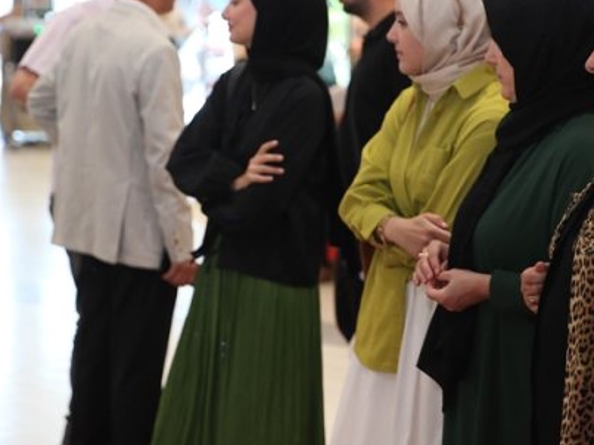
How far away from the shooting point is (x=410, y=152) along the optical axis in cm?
372

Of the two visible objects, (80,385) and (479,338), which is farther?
(80,385)

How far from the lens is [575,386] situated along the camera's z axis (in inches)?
107

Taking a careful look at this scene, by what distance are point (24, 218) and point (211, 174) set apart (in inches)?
335

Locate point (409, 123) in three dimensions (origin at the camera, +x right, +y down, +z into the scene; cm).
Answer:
(25, -22, 376)

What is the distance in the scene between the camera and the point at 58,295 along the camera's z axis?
938cm

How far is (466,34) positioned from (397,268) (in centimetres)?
54

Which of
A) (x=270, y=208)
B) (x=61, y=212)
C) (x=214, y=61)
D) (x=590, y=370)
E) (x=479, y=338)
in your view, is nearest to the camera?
(x=590, y=370)

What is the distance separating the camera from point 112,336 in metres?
5.14

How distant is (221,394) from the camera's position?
14.2 ft

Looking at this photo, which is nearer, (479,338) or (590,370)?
(590,370)

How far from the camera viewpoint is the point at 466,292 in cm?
329

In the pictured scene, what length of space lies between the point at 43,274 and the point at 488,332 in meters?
7.03

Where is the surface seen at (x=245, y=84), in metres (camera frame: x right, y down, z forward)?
(-0.14, -0.36, 4.43)

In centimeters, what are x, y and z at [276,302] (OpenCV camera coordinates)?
(-5, 20, 430)

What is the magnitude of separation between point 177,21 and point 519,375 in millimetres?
9502

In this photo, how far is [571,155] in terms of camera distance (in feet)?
10.5

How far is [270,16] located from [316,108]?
260 mm

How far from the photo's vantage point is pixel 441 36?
11.8 ft

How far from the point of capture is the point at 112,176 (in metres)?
5.02

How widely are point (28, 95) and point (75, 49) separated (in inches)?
17.7

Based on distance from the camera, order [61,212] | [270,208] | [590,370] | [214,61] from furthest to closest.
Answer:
[214,61] → [61,212] → [270,208] → [590,370]

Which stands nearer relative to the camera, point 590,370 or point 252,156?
point 590,370
